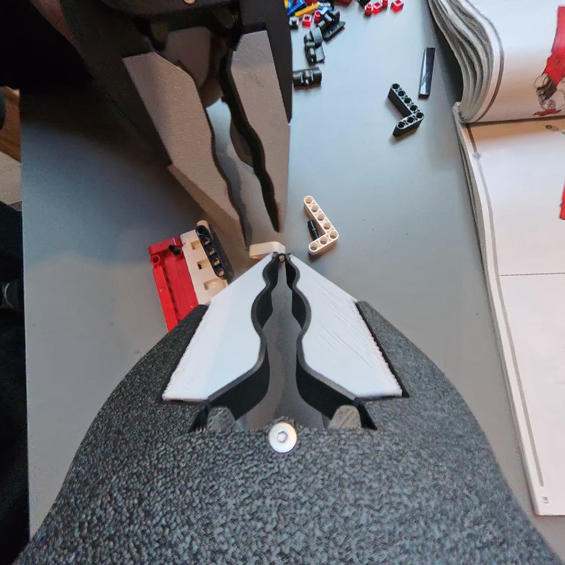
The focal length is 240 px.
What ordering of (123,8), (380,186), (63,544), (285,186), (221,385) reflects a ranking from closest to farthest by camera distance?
(63,544), (221,385), (123,8), (285,186), (380,186)

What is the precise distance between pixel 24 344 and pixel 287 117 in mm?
245

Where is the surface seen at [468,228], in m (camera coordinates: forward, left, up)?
(0.170, -0.131, 0.038)

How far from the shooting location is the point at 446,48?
0.664ft

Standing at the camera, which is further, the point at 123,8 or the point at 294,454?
the point at 123,8

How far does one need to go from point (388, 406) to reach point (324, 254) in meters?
0.125

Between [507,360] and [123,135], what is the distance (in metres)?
0.334

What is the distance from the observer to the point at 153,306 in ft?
0.583

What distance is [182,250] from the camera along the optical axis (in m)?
0.179

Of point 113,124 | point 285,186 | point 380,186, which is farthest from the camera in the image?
point 113,124

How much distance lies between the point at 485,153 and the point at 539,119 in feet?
0.158

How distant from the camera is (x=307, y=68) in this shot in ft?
0.691

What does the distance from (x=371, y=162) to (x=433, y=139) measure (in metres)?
0.052

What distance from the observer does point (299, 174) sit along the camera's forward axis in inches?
7.49

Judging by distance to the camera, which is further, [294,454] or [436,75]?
[436,75]

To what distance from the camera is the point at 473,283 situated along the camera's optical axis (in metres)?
0.162

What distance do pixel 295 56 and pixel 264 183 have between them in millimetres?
155

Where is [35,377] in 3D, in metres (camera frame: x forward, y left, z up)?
(0.174, 0.174, -0.067)

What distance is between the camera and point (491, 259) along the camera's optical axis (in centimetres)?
16.0

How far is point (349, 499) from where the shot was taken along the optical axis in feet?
0.142

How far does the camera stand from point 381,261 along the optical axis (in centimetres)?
17.1

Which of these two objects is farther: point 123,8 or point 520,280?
point 520,280

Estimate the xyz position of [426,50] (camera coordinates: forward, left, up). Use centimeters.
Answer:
(20.0, -12.0, 19.3)
